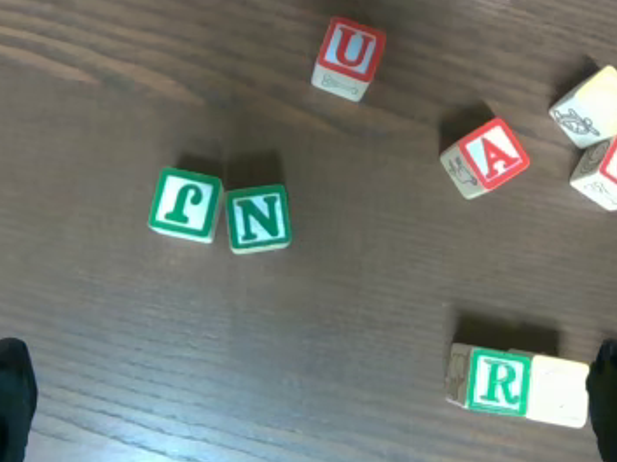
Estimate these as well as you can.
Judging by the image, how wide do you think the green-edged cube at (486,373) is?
0.038 meters

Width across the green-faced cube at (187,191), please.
0.031 meters

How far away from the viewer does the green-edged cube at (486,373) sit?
0.270 meters

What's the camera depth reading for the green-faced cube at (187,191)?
0.274 meters

